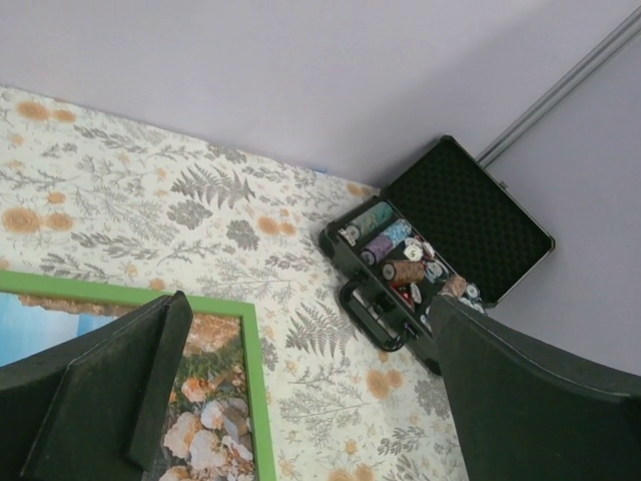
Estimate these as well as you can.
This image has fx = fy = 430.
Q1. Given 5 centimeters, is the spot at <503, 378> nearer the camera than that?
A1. No.

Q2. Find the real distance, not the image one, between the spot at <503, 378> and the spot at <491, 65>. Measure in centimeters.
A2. It's about 87 centimeters.

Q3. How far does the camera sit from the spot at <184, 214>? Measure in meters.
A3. Roughly 0.65 meters.

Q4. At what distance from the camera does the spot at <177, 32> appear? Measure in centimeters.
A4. Roughly 62 centimeters from the viewpoint.

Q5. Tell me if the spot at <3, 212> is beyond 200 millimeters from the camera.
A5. Yes.

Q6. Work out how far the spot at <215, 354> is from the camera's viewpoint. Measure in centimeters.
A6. Maybe 54 centimeters.

